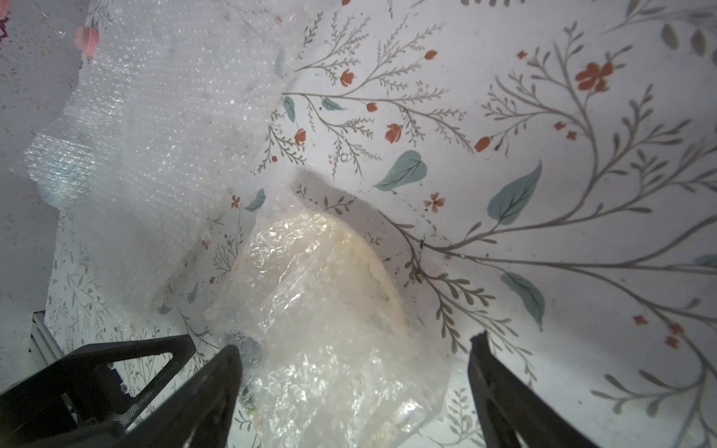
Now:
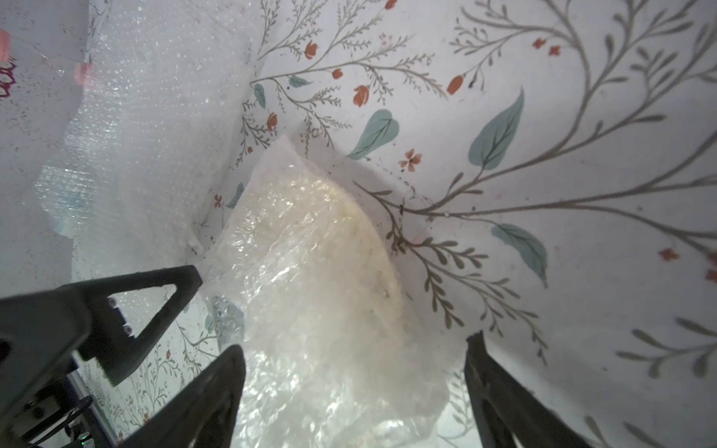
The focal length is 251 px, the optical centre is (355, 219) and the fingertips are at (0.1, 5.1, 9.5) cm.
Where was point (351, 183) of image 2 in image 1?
[375, 212]
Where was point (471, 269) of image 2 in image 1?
[479, 306]
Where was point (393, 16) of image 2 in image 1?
[431, 67]
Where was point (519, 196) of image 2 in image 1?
[527, 252]
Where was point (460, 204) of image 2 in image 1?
[476, 249]
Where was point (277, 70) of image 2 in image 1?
[310, 88]
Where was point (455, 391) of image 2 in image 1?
[454, 406]
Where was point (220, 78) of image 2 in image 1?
[248, 83]
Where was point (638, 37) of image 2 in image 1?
[639, 141]
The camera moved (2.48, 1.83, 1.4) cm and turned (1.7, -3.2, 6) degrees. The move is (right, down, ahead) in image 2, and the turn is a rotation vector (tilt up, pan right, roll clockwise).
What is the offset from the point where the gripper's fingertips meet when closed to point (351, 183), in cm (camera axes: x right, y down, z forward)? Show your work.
In image 1: (375, 212)
Lens distortion: small
Without the rotation = (375, 212) rotated by (-1.7, 3.2, -6) degrees = (389, 217)
Parallax in x = 389 - 351 = 38 px
Pixels from centre = 389 - 355 = 34 px
Depth = (focal length · move right - pixels from centre · move ahead) / parallax = (251 · 2.48 - 34 · 1.4) / 38 = (622.48 - 47.6) / 38 = 574.88 / 38 = 15.1 cm
Right of the camera ≈ -0.3 cm
Down from the camera ≈ -2.0 cm
From the fingertips = (right, down, depth) - fingertips = (-0.3, -2.0, 15.1) - (0.1, 5.1, 9.5) = (-0.4, -7.1, 5.6) cm
Between the fingers? no
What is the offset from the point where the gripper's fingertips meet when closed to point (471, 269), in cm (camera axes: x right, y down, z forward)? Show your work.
In image 1: (479, 306)
Lens distortion: small
Without the rotation = (479, 306) rotated by (-1.7, 3.2, -6) degrees = (508, 302)
Parallax in x = 508 - 471 = 37 px
Pixels from centre = 508 - 355 = 153 px
Depth = (focal length · move right - pixels from centre · move ahead) / parallax = (251 · 2.48 - 153 · 1.4) / 37 = (622.48 - 214.2) / 37 = 408.28 / 37 = 11.0 cm
Right of the camera ≈ 5.1 cm
Down from the camera ≈ 2.0 cm
From the fingertips = (right, down, depth) - fingertips = (5.1, 2.0, 11.0) - (0.1, 5.1, 9.5) = (5.0, -3.1, 1.5) cm
Between the fingers? no
